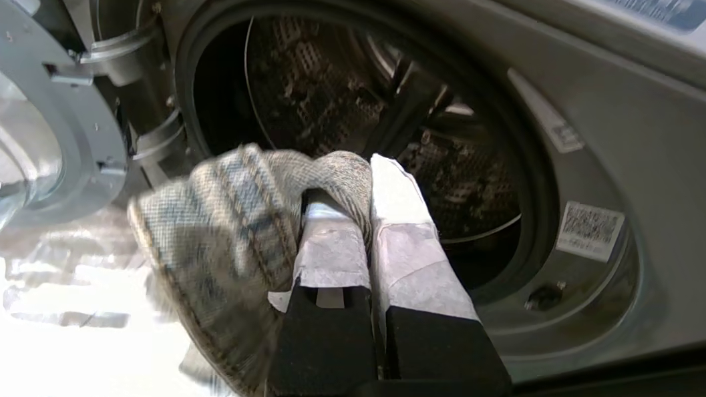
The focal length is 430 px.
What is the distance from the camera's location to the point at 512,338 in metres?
0.507

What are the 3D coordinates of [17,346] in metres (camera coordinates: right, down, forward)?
(-0.693, 0.306, 0.844)

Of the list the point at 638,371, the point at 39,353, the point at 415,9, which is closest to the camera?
the point at 415,9

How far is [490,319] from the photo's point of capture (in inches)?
20.02

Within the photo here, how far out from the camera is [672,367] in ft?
1.264

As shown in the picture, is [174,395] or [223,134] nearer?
[223,134]

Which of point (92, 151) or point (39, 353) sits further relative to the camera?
point (39, 353)

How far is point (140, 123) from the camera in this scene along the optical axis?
19.07 inches

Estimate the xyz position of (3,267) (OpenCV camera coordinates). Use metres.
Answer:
(-0.794, 0.157, 0.924)

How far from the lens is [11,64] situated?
0.375 metres

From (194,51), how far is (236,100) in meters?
0.133

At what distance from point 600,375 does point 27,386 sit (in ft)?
3.215

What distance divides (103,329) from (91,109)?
64.4 cm

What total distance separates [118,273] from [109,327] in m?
0.123

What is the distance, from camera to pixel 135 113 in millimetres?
470

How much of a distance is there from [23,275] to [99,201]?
0.549 meters

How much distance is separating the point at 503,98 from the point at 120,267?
0.951m

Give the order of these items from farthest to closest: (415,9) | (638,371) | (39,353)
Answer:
(39,353), (638,371), (415,9)

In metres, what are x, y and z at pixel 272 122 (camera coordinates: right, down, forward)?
(-0.117, -0.110, 0.614)

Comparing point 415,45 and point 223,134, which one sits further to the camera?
point 223,134

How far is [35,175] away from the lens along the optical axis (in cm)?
53.8

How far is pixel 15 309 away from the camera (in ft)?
2.886

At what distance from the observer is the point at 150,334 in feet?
2.946
